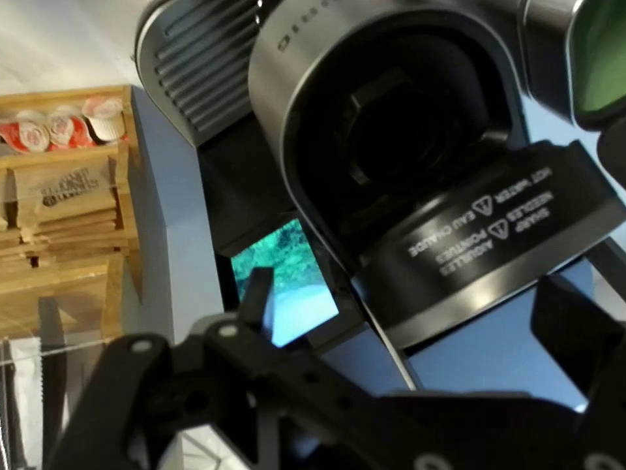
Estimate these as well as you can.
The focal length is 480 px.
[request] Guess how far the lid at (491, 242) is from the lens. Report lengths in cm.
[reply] 15.7 cm
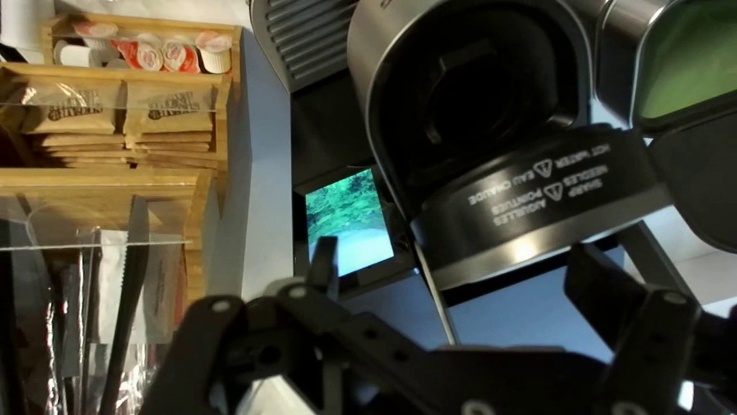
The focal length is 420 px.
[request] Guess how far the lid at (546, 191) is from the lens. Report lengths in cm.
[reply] 13.3 cm
